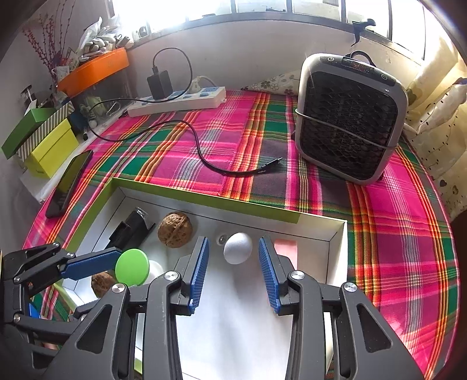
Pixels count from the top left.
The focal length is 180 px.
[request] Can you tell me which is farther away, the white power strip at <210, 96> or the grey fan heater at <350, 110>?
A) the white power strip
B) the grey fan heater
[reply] A
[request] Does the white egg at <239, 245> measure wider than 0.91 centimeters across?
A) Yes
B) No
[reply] A
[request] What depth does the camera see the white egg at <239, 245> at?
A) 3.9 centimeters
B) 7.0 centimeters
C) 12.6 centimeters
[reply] C
